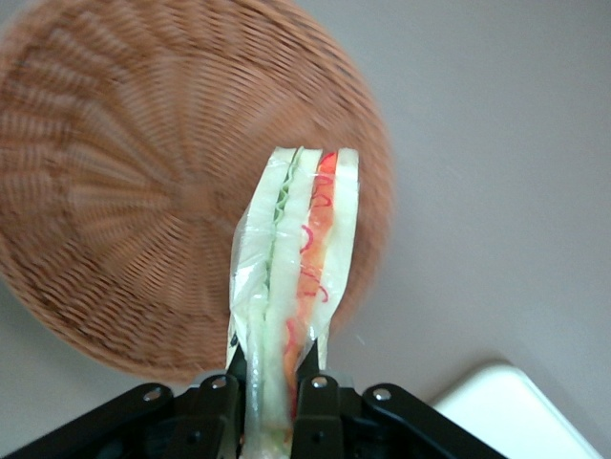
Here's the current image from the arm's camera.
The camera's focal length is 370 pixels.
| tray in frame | Yes. |
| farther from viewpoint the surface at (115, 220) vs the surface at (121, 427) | The surface at (115, 220). |
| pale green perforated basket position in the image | Can't see any pale green perforated basket. |
